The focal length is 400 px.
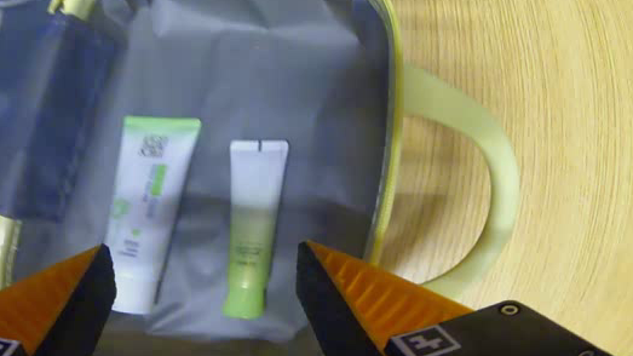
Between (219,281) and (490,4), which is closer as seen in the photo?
(219,281)

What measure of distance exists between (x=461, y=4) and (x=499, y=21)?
0.035 metres

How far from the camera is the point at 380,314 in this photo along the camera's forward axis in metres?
0.111

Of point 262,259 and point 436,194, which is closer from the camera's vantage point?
point 262,259

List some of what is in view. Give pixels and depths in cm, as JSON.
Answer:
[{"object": "open suitcase", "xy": [385, 5], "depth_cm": 18.5}]

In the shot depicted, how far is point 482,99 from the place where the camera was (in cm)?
26.0

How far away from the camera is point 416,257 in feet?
0.832

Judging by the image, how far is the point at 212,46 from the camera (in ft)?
0.842

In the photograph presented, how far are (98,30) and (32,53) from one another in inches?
2.13

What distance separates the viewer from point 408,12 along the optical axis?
0.266m

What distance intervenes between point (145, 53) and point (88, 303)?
22.1cm

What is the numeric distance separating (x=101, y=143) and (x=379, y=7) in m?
0.207

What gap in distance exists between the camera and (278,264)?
9.18 inches

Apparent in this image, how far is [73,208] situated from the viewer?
9.07 inches

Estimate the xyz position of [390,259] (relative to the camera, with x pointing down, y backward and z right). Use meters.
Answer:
(0.062, -0.254, 0.051)

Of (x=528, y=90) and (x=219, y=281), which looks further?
(x=528, y=90)

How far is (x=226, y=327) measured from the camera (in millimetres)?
227

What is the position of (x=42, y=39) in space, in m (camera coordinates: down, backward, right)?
(-0.099, -0.195, -0.177)
